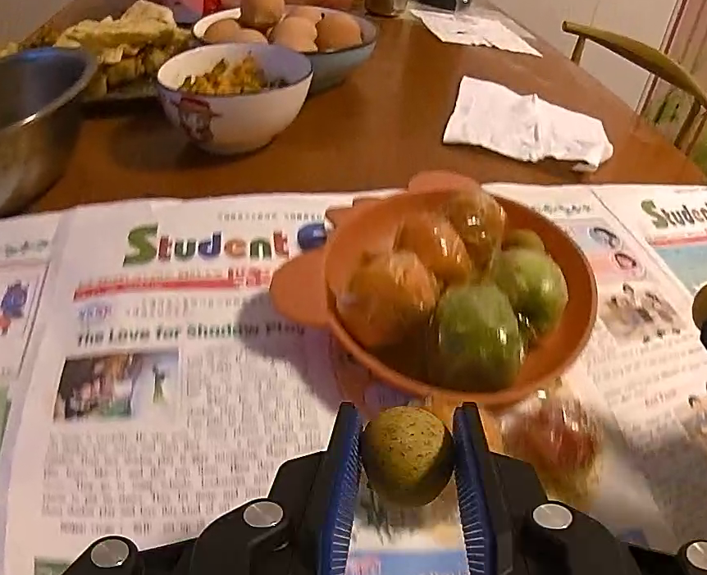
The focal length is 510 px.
The additional distance from the camera to the spot at pixel [333, 298], beyond the small speckled green-brown fruit at [405, 453], is 12 cm.
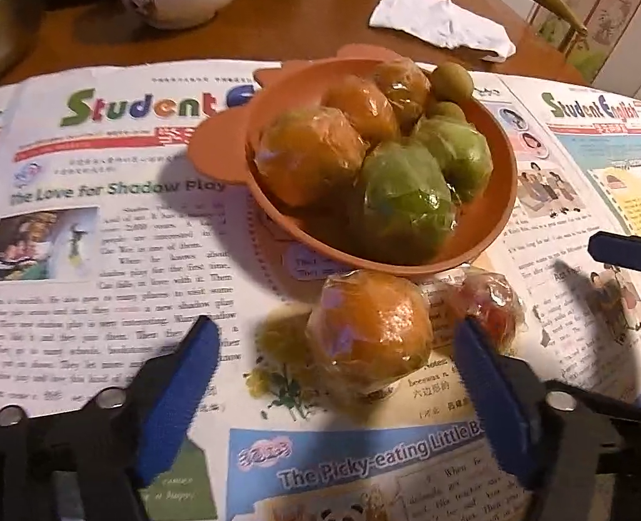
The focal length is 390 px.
The additional distance from the camera to the wrapped red fruit at [485, 306], beyond the wrapped orange at [368, 328], is 3 cm.
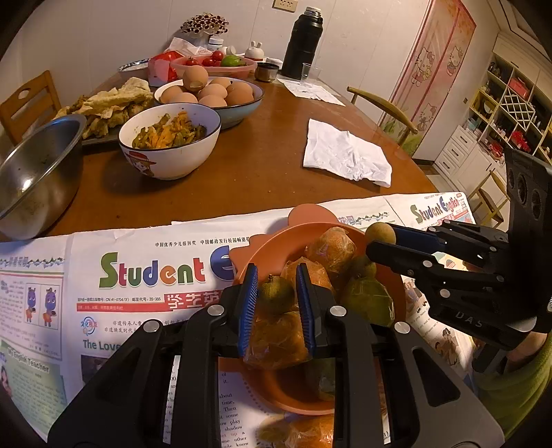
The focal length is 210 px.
The additional distance from the camera to the spot at pixel [318, 113], beyond the spot at pixel [302, 343], is 33 cm.
